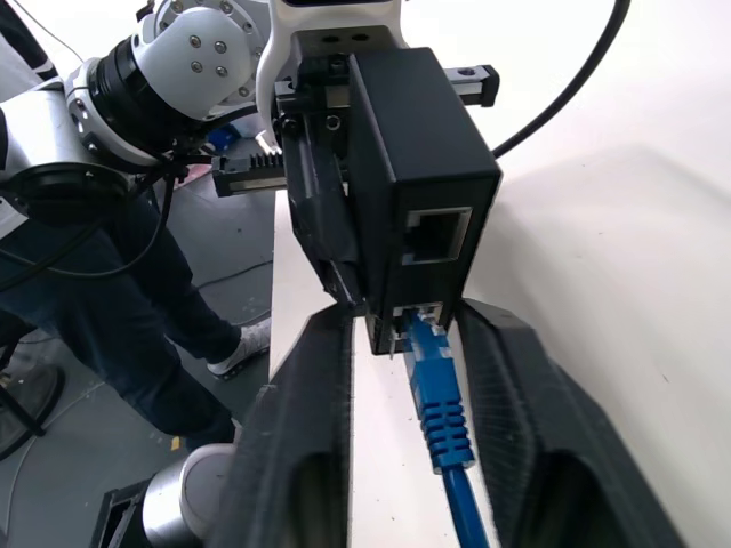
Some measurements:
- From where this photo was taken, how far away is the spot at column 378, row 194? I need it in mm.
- 82 mm.
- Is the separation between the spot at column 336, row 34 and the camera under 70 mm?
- No.
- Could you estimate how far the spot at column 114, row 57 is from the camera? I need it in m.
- 0.222 m.
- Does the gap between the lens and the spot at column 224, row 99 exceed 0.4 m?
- No.
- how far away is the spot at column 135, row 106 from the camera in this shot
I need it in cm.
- 22.7 cm.
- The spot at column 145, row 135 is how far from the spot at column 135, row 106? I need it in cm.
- 1.8 cm.
